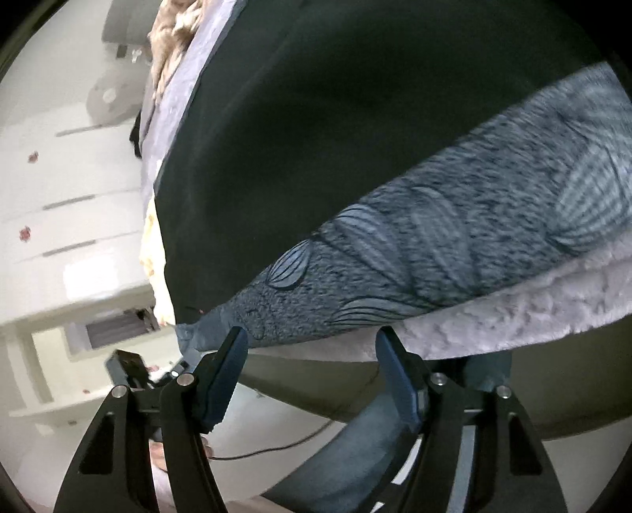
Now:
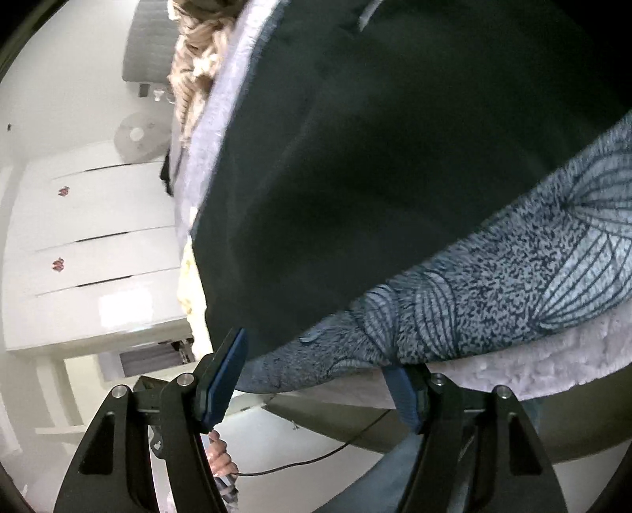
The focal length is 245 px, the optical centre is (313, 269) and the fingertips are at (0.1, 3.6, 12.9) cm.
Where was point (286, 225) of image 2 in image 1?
[250, 145]
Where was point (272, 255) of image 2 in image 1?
[235, 181]
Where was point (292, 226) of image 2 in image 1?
[257, 145]
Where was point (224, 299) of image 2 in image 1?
[182, 247]
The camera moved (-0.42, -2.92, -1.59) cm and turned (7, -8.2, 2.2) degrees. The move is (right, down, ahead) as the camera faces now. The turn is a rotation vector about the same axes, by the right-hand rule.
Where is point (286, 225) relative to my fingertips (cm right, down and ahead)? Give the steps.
Same point in image 1: (250, 145)
Lens distortion: too large to triangulate
Depth ≈ 15.9 cm
Right of the camera = (x - centre x) × depth / focal length = (286 - 313) × 15.9 / 245 = -1.8 cm
Down from the camera = (y - centre y) × depth / focal length = (225 - 269) × 15.9 / 245 = -2.9 cm
From the fingertips = (right, down, depth) - fingertips = (-1.8, -2.9, 15.9) - (0.1, 3.6, 12.9) = (-1.9, -6.5, 3.0) cm
Is that point where the fingertips would close? no
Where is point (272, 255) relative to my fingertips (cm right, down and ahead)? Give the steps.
Same point in image 1: (235, 181)
Lens distortion: too large to triangulate
Depth ≈ 18.3 cm
Right of the camera = (x - centre x) × depth / focal length = (272 - 313) × 18.3 / 245 = -3.1 cm
Down from the camera = (y - centre y) × depth / focal length = (255 - 269) × 18.3 / 245 = -1.0 cm
From the fingertips = (right, down, depth) - fingertips = (-3.1, -1.0, 18.3) - (0.1, 3.6, 12.9) = (-3.2, -4.6, 5.4) cm
Is that point where the fingertips would close? no
